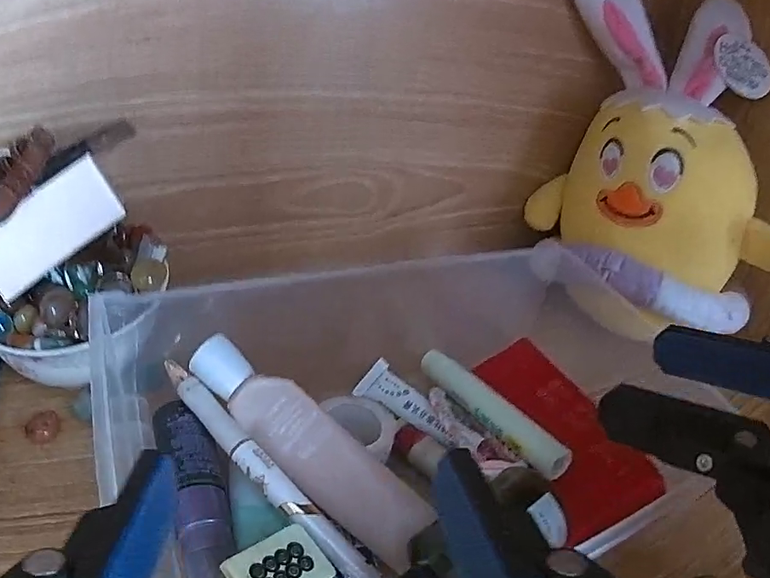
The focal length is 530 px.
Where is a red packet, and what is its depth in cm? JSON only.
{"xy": [607, 482], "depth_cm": 19.3}
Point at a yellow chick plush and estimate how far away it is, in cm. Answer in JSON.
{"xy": [655, 200], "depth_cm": 27.0}
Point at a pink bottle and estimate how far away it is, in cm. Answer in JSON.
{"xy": [318, 454], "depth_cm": 20.0}
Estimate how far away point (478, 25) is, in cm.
28.8
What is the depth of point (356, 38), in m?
0.275
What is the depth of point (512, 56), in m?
0.308
